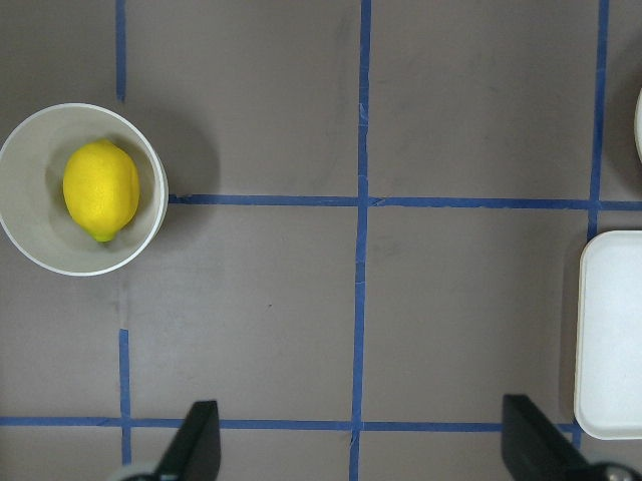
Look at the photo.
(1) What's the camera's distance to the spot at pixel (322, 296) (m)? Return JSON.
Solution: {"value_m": 0.484}
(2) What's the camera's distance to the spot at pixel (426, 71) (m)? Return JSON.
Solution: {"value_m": 0.462}
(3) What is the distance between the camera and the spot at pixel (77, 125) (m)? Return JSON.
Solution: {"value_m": 0.433}
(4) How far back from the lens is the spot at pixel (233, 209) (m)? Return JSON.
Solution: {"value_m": 0.475}
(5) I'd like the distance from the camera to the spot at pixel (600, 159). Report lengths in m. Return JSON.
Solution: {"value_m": 0.471}
